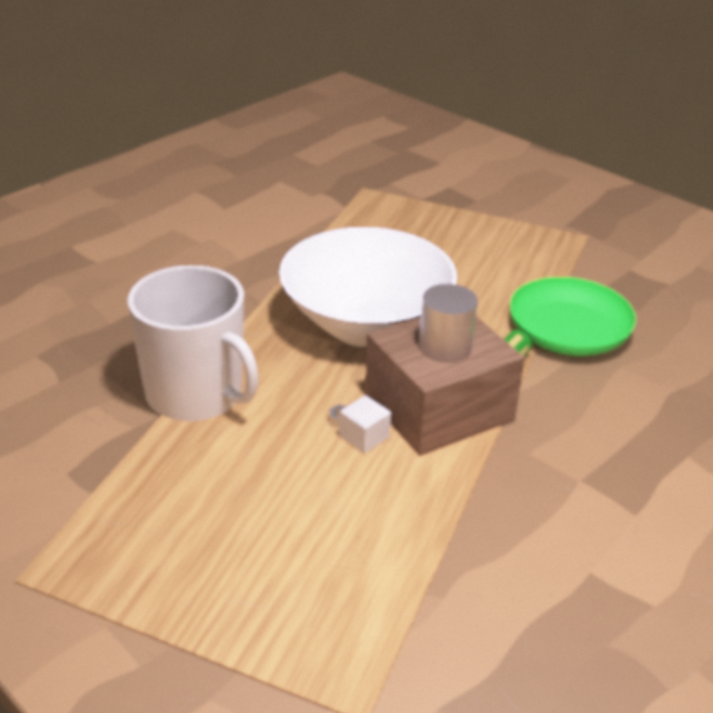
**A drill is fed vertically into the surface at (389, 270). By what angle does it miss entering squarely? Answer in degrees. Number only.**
50

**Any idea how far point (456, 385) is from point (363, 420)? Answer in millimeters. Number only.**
82

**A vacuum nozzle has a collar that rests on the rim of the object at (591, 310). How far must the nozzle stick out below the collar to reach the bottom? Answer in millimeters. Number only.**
20

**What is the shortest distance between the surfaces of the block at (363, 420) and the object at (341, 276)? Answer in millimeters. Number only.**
69

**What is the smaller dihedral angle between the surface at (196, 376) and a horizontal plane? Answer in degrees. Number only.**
87

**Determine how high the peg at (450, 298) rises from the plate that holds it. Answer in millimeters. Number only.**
49

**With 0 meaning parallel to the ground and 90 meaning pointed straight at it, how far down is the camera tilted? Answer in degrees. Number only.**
37

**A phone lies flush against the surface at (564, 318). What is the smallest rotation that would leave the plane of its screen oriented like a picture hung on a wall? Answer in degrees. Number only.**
90

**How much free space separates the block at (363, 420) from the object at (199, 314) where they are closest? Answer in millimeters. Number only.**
72

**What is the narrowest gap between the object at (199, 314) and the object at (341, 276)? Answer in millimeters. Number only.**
58

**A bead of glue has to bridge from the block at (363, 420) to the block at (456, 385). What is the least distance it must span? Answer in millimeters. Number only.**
10

